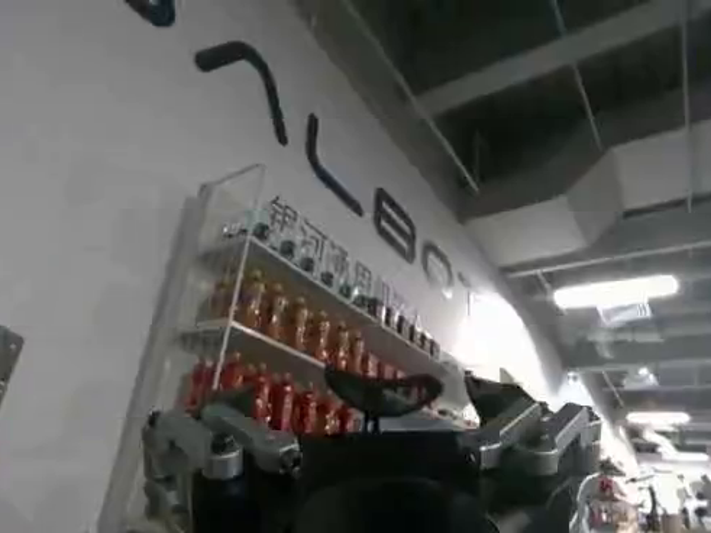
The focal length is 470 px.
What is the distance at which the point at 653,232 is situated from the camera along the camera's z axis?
1.530 m

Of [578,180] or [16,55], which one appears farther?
[578,180]

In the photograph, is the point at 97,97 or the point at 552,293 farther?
the point at 552,293

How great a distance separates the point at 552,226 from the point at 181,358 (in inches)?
46.20

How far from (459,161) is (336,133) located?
0.595m

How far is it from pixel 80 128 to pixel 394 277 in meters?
0.662

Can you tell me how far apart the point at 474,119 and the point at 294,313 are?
1.201m

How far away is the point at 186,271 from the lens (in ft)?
1.837

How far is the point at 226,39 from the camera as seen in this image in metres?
0.753

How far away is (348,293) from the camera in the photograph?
0.596 meters

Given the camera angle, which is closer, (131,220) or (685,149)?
(131,220)

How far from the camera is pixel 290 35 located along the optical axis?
0.918 metres

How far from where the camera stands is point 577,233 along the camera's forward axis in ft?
4.527

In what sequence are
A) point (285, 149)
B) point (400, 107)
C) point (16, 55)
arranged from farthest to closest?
point (400, 107) → point (285, 149) → point (16, 55)

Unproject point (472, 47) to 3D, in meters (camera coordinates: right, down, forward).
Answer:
(0.308, -0.579, 1.256)

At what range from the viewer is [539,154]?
144.5 cm

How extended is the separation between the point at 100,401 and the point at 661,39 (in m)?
1.400

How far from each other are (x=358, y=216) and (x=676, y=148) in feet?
3.170

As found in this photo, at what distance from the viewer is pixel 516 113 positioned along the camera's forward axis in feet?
4.830

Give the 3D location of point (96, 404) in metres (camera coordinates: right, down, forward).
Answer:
(-0.257, 0.137, 0.447)

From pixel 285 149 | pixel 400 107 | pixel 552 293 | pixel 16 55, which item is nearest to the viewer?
pixel 16 55

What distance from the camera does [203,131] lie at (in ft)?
2.165

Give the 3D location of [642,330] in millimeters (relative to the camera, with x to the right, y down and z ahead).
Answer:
(1075, 242, 1829)
